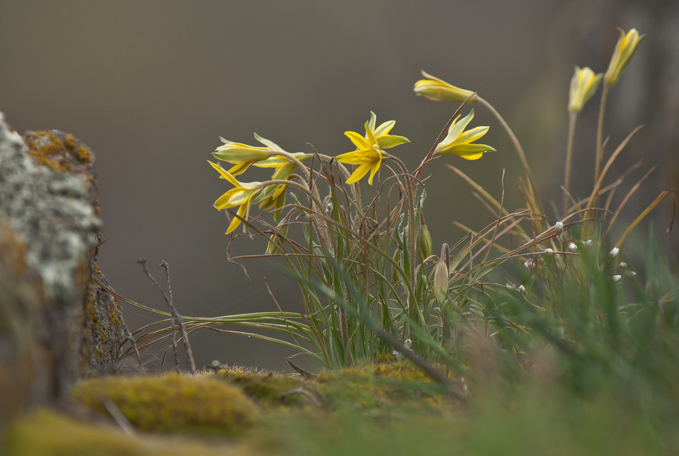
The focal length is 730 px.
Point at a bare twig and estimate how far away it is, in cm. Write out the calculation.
Position in the image: (173, 314)
Edges: (144, 258), (195, 372)
Span in the image = sqrt((195 - 144)^2 + (372 - 258)^2) = 125 px
Real span ≈ 4.0 cm
Distance from the camera = focal length * real span / span in the image = 730 * 4.0 / 125 = 23.4 cm
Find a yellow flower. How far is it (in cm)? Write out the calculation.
Position in the image: (236, 196)
Edges: (218, 164), (244, 230)
Span in the image = sqrt((244 - 218)^2 + (230 - 164)^2) = 71 px
Real span ≈ 2.5 cm
Distance from the camera = focal length * real span / span in the image = 730 * 2.5 / 71 = 25.7 cm
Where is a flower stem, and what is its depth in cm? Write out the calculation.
Position in the image: (521, 156)
Edges: (477, 95), (544, 212)
Span in the image = sqrt((544 - 477)^2 + (212 - 95)^2) = 135 px
Real span ≈ 5.9 cm
Distance from the camera = focal length * real span / span in the image = 730 * 5.9 / 135 = 31.9 cm
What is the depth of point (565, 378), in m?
0.192
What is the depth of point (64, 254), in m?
0.175
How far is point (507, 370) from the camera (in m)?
0.195
